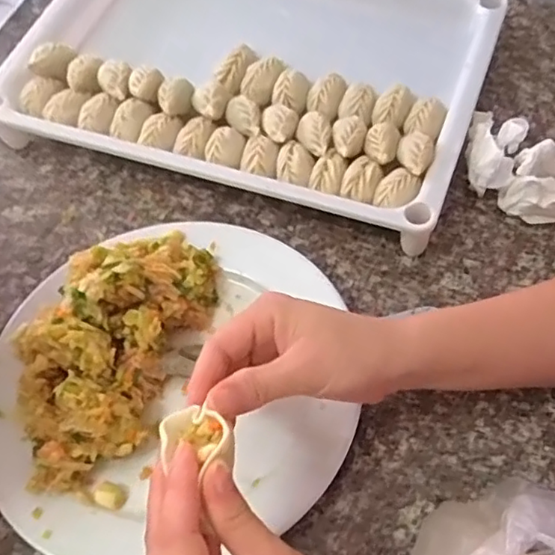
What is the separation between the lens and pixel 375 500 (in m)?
0.367

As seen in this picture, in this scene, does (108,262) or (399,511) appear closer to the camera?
(399,511)

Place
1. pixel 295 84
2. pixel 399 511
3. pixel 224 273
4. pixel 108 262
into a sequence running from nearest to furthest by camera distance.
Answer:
pixel 399 511 < pixel 108 262 < pixel 224 273 < pixel 295 84

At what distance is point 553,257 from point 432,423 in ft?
0.548

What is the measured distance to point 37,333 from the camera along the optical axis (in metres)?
0.385

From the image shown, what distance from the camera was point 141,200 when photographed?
0.520 meters

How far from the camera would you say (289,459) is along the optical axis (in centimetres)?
36.7

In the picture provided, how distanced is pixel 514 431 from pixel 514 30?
1.287 ft

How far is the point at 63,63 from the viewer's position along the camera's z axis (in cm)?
54.4

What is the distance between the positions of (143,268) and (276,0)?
34.5 cm

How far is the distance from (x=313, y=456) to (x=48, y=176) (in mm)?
336

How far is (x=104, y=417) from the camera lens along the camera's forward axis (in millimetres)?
371

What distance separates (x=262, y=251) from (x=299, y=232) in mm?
47

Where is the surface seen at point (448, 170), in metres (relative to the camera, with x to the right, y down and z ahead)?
(0.128, -0.077, 0.437)

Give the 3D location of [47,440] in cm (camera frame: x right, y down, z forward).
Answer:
(-13.8, 10.2, 37.8)

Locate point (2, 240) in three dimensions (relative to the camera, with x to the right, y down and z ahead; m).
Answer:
(-0.212, -0.024, 0.512)

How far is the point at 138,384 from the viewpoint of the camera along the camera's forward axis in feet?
1.314

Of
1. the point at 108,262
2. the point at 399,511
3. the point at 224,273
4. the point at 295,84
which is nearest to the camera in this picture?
the point at 399,511

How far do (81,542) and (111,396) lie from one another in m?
0.089

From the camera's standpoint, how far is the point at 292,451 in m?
0.369

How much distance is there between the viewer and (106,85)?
527 mm

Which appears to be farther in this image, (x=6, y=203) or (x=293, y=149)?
(x=6, y=203)

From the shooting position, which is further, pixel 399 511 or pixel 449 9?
pixel 449 9
